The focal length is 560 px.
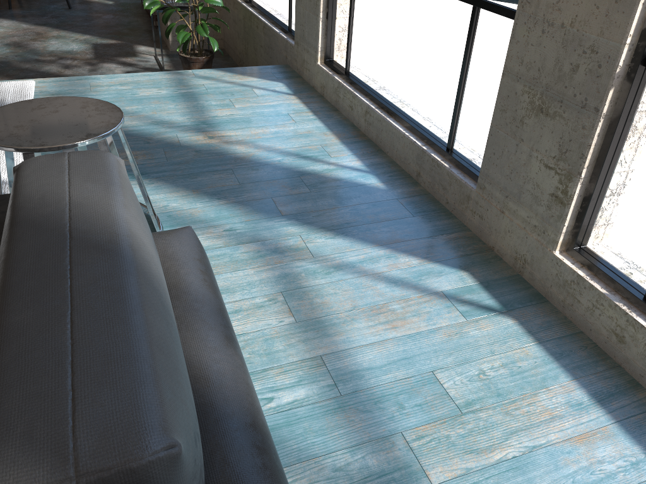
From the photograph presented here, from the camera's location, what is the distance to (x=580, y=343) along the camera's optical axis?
1.75 meters

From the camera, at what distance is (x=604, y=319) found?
171cm

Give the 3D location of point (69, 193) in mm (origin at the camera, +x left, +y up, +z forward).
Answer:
(451, 87, 994)

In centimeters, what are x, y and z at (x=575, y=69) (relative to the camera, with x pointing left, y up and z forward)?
(-75, 51, 166)

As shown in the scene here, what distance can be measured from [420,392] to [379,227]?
0.87 meters

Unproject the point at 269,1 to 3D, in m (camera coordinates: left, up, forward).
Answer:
(0.43, 1.96, 4.55)

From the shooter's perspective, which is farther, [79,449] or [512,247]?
[512,247]

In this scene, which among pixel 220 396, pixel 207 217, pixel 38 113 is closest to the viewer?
pixel 220 396

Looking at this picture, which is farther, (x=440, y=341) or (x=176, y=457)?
(x=440, y=341)

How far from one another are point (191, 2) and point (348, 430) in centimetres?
476

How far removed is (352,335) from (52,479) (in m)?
1.24

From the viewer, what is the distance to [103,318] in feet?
2.39

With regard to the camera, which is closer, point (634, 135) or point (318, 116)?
point (634, 135)

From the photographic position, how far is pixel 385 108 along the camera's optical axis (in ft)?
9.56

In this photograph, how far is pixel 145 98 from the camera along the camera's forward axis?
338 centimetres

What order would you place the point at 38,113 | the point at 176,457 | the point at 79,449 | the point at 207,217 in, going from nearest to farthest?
the point at 79,449, the point at 176,457, the point at 38,113, the point at 207,217

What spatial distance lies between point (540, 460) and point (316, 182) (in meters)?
1.55

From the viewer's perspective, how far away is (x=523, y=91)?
1.88 metres

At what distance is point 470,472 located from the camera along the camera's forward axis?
135 centimetres

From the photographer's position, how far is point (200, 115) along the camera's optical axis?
3.20 m

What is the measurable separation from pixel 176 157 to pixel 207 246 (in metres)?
0.81

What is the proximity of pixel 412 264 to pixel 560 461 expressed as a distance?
86 centimetres

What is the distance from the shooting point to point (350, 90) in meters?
3.19
